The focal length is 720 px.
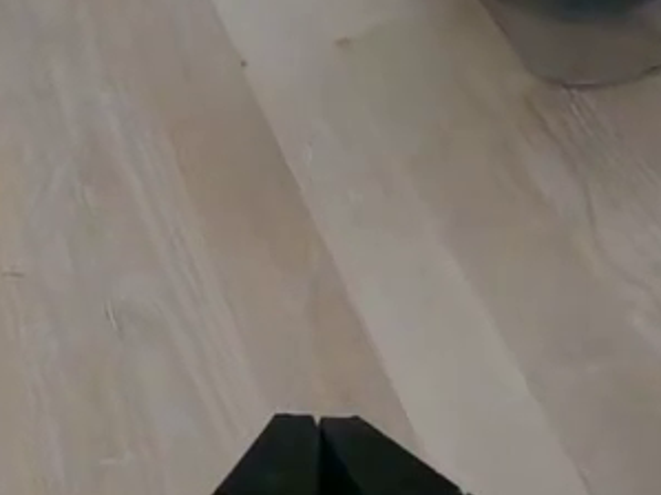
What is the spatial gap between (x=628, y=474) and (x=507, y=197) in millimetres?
122

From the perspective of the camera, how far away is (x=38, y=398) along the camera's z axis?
272 millimetres

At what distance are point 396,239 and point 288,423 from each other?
0.714ft

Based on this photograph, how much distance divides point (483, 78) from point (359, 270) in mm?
120

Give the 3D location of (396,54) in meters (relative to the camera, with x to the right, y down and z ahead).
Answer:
(0.031, -0.094, 0.367)

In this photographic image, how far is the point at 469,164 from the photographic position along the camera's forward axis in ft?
1.083

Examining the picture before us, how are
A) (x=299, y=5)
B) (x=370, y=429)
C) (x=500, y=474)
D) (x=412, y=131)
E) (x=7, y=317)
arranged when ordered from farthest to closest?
(x=299, y=5) → (x=412, y=131) → (x=7, y=317) → (x=500, y=474) → (x=370, y=429)

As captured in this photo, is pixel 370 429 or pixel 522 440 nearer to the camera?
pixel 370 429

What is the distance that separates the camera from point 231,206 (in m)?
0.320

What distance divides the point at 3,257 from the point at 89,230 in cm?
4.1

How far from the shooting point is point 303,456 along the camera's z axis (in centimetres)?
8.4

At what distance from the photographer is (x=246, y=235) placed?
312 millimetres

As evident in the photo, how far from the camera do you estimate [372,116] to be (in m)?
0.347

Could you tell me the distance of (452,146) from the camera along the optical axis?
0.336 meters

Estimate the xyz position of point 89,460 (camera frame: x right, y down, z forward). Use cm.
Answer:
(-9.2, 8.1, 25.8)

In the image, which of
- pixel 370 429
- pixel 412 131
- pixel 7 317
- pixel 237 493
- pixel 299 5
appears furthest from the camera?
pixel 299 5

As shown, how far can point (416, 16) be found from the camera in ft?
1.249

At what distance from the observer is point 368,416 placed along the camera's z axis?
0.878ft

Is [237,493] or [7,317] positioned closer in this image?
[237,493]

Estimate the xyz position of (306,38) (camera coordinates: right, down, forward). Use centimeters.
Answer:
(-1.4, -10.5, 37.6)

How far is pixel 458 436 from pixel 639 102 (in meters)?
0.181

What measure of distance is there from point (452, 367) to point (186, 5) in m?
0.246

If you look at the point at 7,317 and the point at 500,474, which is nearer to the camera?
the point at 500,474
